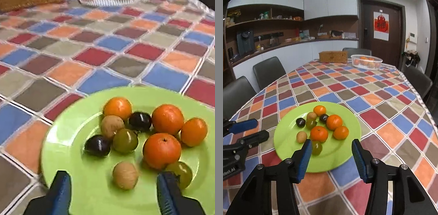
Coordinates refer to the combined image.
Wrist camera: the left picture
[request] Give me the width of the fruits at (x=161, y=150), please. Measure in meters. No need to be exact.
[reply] 0.04 meters
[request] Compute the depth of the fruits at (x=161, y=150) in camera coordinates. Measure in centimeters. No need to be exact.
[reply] 24 centimeters
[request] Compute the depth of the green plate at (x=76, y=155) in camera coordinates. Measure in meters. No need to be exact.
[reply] 0.27 meters
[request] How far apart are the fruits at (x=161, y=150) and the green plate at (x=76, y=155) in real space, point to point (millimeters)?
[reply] 94 millimeters
